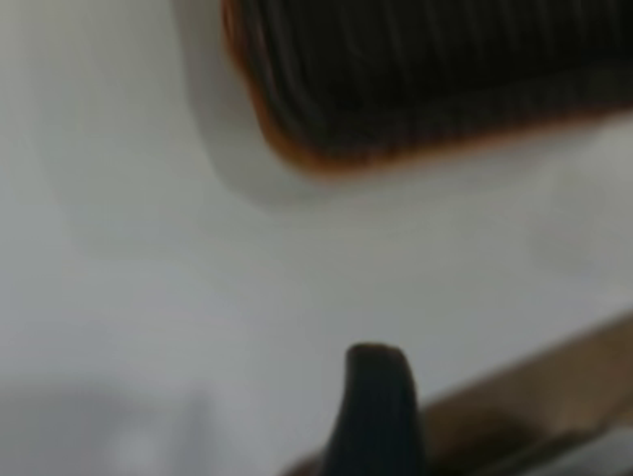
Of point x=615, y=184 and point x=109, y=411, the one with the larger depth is point x=615, y=184.
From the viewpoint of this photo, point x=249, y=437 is 56.5 centimeters away.
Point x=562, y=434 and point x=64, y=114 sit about 34.7 centimeters from each other.
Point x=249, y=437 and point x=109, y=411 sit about 7.9 centimeters from each other.
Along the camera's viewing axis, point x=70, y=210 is 55.8 centimeters out.
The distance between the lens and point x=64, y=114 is 56.4 centimeters.
